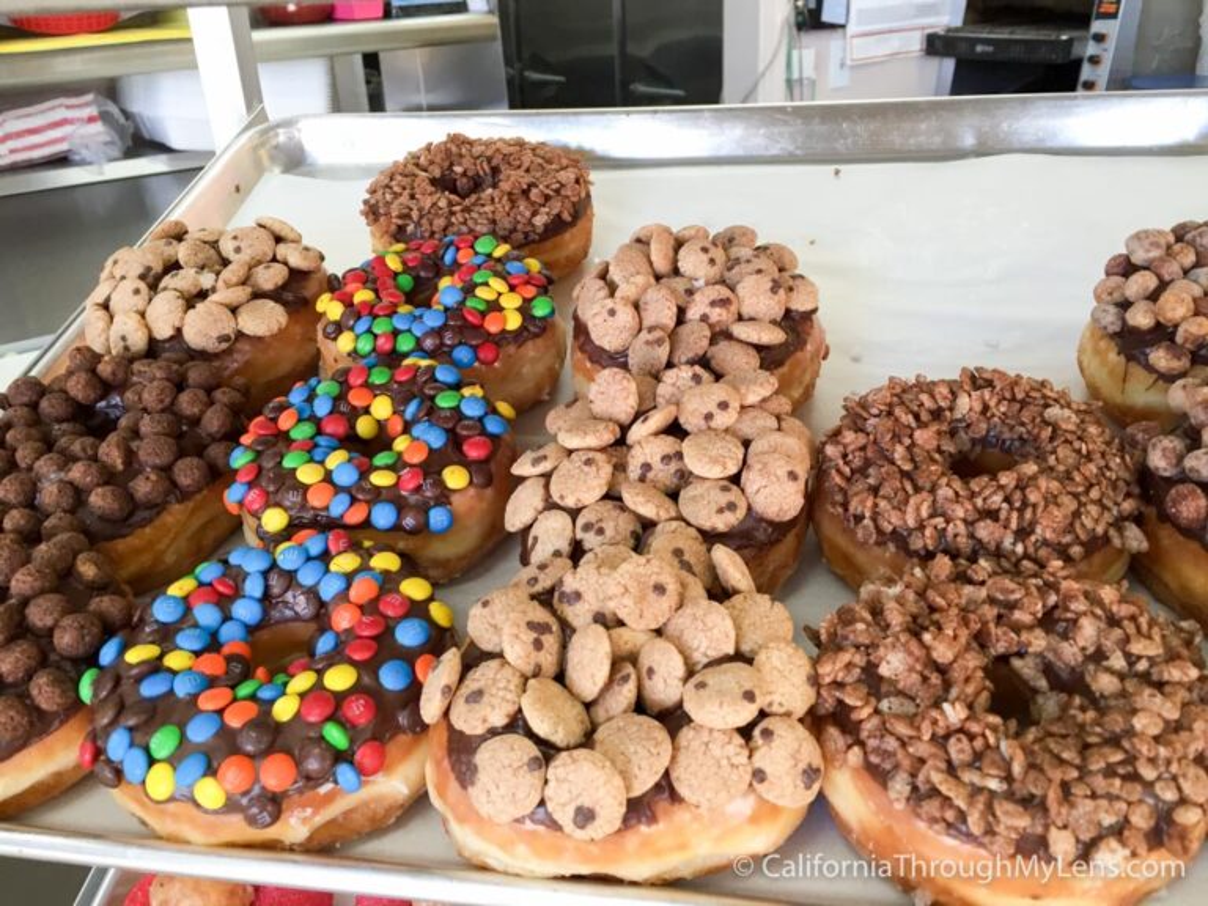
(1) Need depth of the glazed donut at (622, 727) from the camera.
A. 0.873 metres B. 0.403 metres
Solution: B. 0.403 metres
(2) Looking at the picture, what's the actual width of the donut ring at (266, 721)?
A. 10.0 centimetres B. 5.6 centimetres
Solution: A. 10.0 centimetres
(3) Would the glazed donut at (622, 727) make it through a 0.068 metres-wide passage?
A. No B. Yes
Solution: A. No
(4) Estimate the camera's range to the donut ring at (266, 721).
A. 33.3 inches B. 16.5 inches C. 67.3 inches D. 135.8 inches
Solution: B. 16.5 inches
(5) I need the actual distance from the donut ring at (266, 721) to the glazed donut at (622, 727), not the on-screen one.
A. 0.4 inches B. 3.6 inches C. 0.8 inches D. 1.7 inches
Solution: B. 3.6 inches
